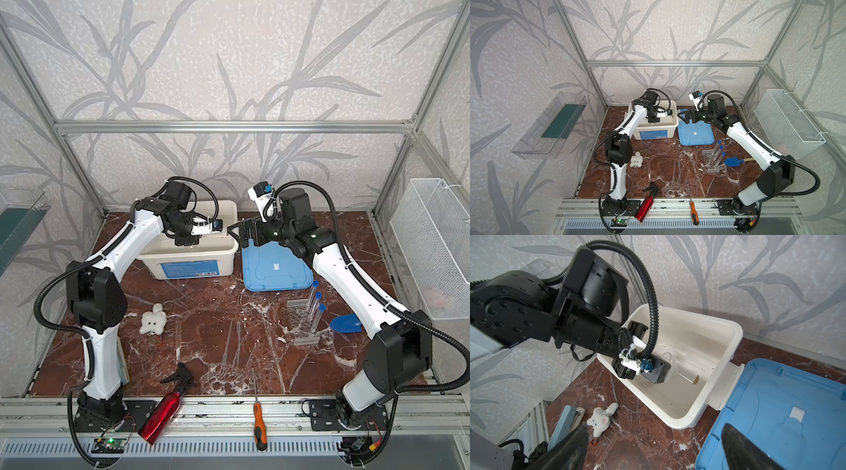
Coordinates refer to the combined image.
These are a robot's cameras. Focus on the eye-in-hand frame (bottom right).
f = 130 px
the blue lid @ x=775, y=408 side-to-side offset ... 289 mm to the right
axial distance tip to the blue lid @ x=775, y=408 ... 158 mm
